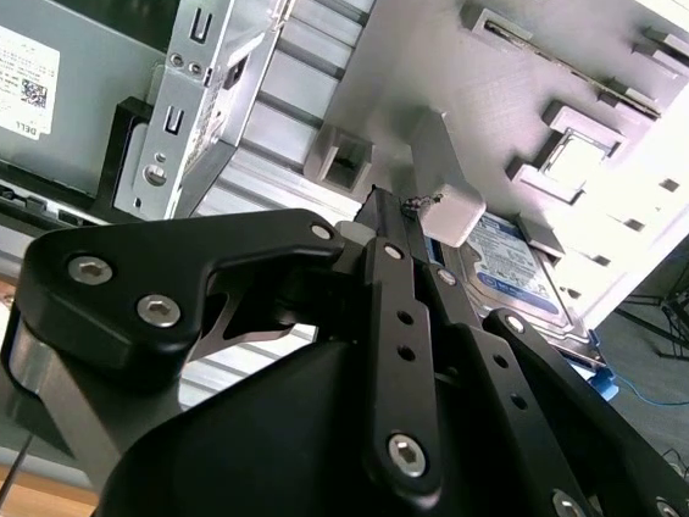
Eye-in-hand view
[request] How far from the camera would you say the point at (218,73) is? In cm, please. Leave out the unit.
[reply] 18.8
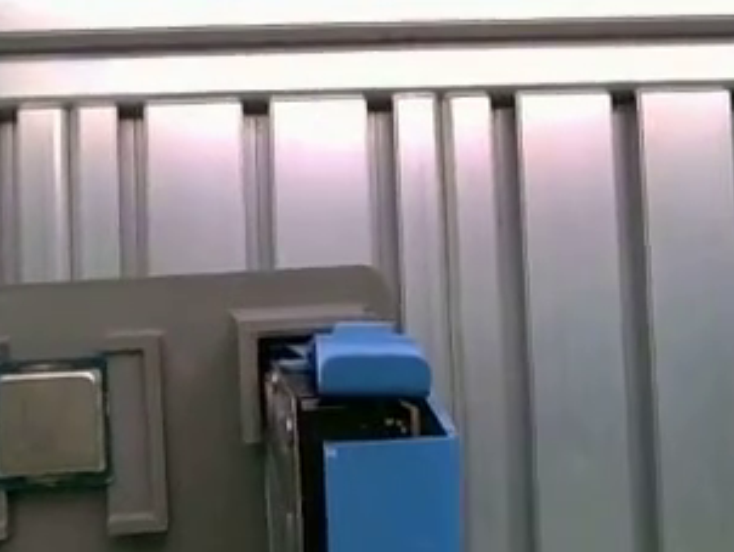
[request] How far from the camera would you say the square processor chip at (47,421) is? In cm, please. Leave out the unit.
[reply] 27.2
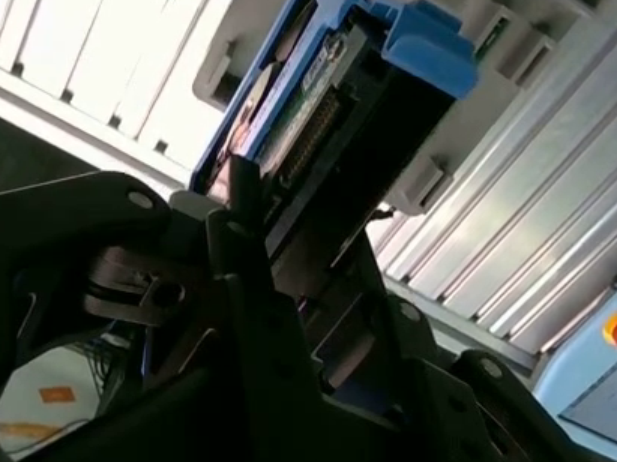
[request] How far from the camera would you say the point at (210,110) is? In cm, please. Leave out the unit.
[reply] 44.9
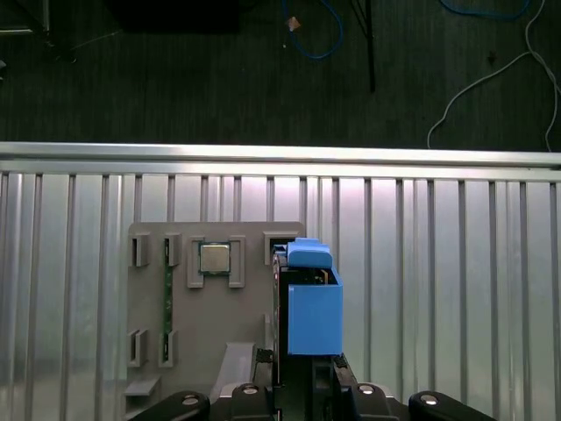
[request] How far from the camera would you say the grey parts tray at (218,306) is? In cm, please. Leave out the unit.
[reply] 40.2
